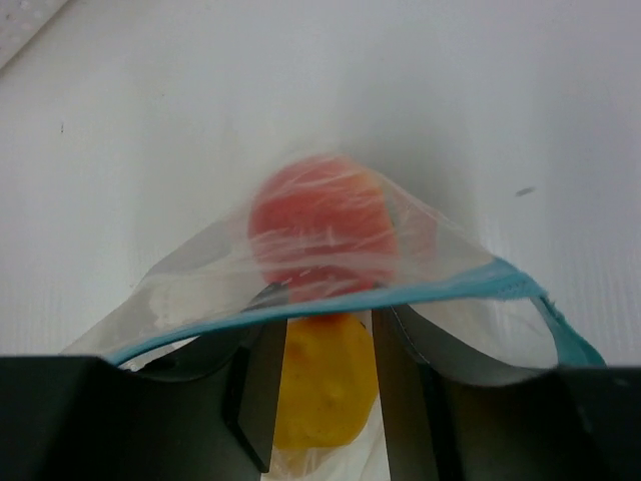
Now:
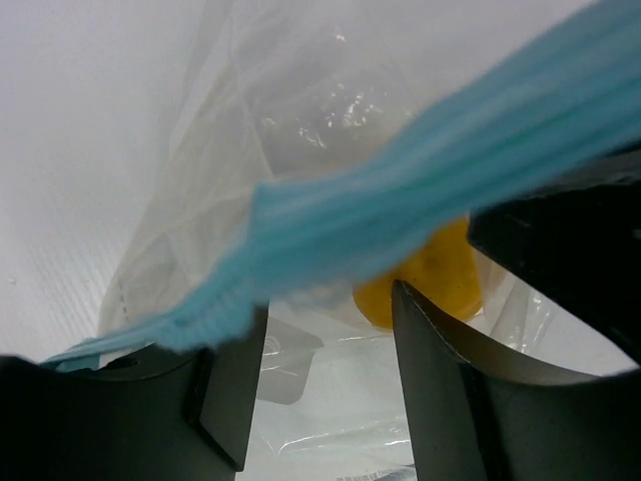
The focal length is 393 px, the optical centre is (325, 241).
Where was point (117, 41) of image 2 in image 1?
[259, 146]
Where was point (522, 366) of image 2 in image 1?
on the gripper
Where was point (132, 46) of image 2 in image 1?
[268, 151]
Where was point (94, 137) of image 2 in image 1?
[221, 204]
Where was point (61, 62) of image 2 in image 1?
[219, 151]
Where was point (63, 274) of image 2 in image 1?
[167, 292]
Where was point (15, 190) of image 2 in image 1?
[159, 225]
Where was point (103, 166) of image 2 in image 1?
[220, 225]
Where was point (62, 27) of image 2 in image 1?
[228, 130]
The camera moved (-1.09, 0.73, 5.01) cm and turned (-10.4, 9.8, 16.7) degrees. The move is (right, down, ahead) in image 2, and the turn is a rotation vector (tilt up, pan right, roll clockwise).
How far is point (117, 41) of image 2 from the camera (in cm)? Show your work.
Same point in image 1: (259, 146)
Lens distortion: small
Corrected for the turn = (259, 146) rotated by (10.4, -9.8, -16.7) degrees = (142, 96)
Parallax in y = 96 - 41 = 55 px
Pixels from centre = 96 - 241 = -145 px
Depth = (focal length * move down - pixels from centre * move ahead) / parallax = (393 * 0.73 - (-145) * 5.01) / 55 = (286.89 - (-726.45)) / 55 = 1013.34 / 55 = 18.4 cm
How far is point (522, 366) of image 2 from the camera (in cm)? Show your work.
Same point in image 1: it moves with the camera, so can't triangulate
Estimated depth ≈ 7.0 cm
